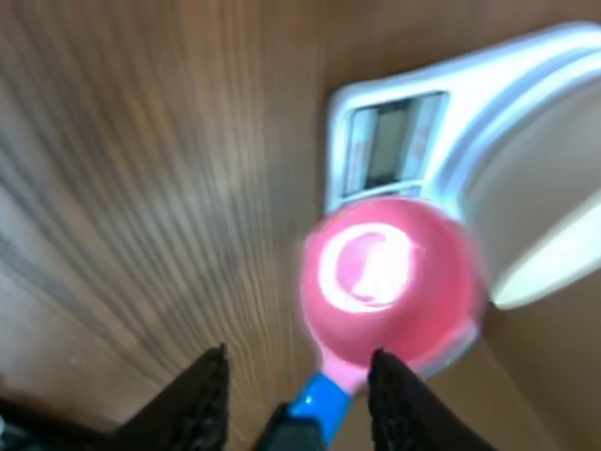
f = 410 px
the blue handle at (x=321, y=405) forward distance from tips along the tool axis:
0.043 m.
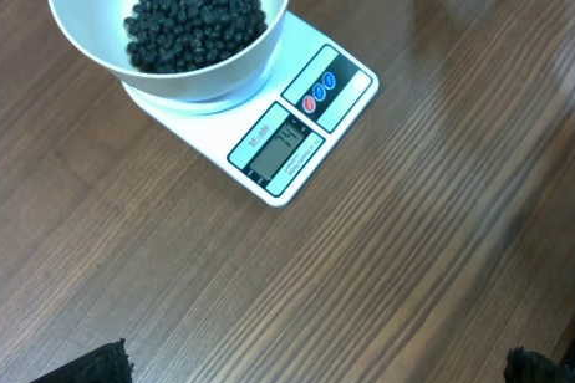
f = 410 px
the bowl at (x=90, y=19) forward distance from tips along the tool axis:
0.263 m.
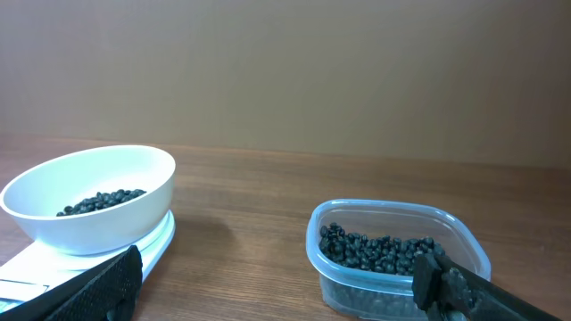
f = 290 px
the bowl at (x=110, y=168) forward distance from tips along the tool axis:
0.280 m.
